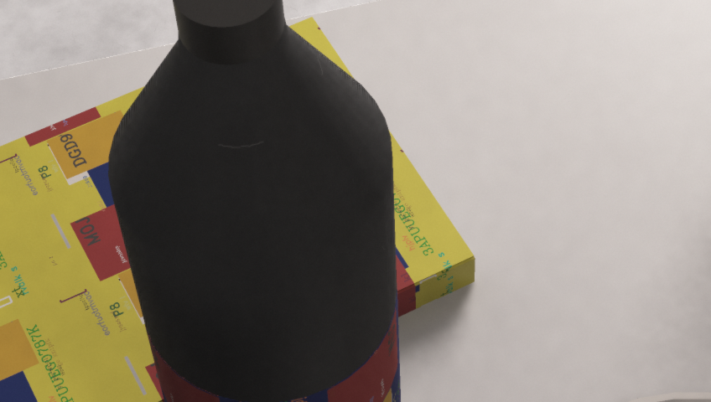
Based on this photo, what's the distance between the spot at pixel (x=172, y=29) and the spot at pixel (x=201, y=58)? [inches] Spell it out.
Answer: fifty-three inches
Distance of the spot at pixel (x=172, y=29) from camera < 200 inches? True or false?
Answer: true
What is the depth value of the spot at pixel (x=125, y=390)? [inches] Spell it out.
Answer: thirty inches
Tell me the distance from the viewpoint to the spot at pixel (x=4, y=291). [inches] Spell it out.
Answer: thirty-one inches
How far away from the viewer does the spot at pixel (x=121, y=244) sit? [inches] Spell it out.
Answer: thirty-one inches
